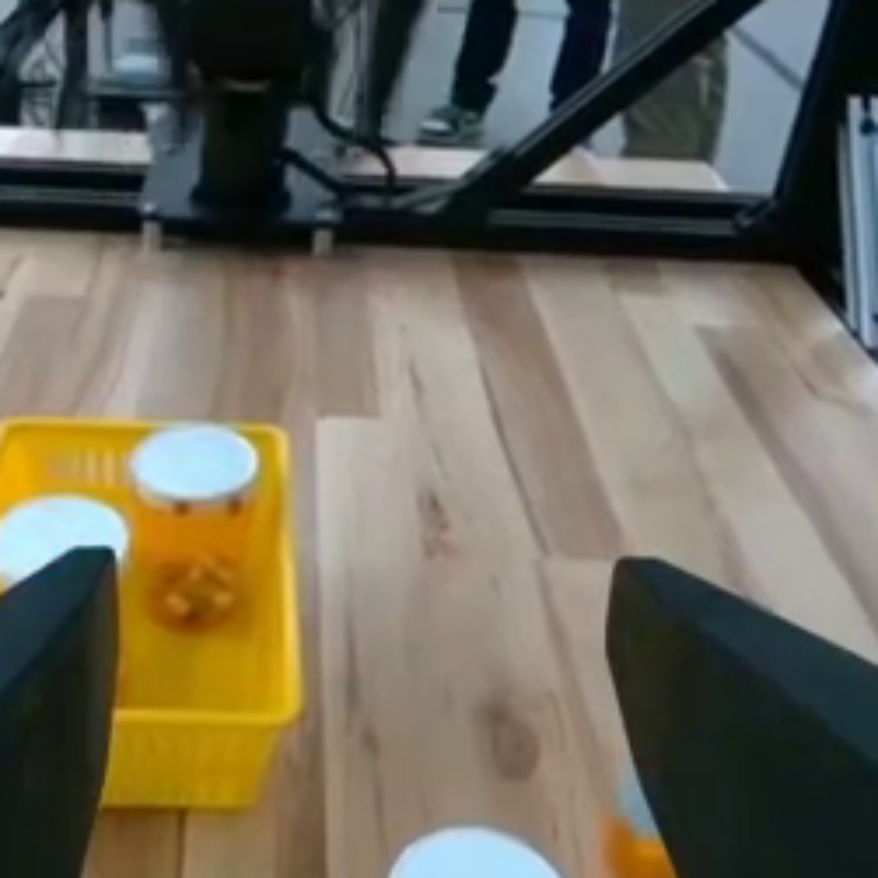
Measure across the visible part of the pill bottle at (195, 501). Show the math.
Real size: about 7.4 cm
Edges: (195, 428), (195, 627)
Size in pixels = 627 - 428 = 199 px
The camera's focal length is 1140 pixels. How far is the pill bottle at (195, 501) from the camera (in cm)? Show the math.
Distance = focal length * real size / size in pixels = 1140 * 7.4 / 199 = 42.4 cm
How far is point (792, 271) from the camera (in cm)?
72.8
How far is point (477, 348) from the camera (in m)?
0.63
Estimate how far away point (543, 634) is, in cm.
43.7
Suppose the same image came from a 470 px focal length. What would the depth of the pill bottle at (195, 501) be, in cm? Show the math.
Distance = focal length * real size / size in pixels = 470 * 7.4 / 199 = 17.5 cm
